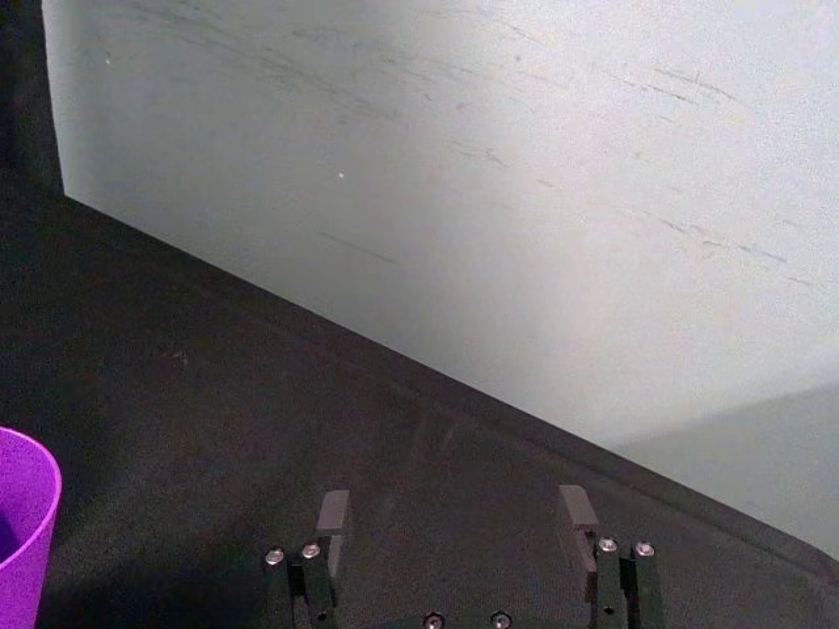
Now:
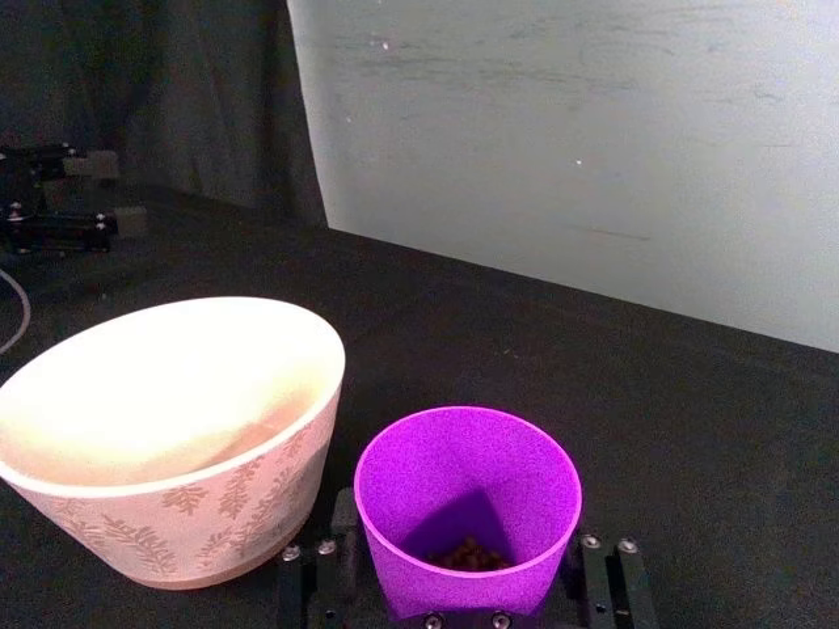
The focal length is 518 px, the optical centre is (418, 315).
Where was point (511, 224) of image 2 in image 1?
[270, 221]
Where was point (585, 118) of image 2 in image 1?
[351, 135]
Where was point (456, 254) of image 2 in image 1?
[211, 239]
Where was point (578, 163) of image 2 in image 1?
[341, 175]
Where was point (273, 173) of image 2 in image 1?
out of view
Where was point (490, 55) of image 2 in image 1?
[271, 44]
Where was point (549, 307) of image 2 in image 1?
[244, 314]
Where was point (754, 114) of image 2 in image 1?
[485, 173]
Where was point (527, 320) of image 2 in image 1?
[214, 324]
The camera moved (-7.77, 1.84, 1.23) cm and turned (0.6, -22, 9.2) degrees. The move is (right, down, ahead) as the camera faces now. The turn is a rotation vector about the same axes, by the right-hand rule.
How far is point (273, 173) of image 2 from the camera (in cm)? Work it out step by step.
In image 1: out of view, so can't triangulate
Depth ≈ 86.4 cm
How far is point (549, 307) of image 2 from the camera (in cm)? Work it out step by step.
In image 1: (244, 314)
Lens distortion: small
With the camera's turn undone = (244, 314) rotated by (-0.6, 22, -9.2) degrees = (451, 330)
Parallax in x = 451 − 549 = -98 px
Pixels from centre = 451 − 418 = 33 px
Depth = (focal length × move right − pixels from centre × move ahead) ÷ parallax = (518 × (-7.77) − 33 × 1.23) ÷ (-98) = (-4024.86 − 40.59) ÷ (-98) = -4065.45 ÷ (-98) = 41.5 cm
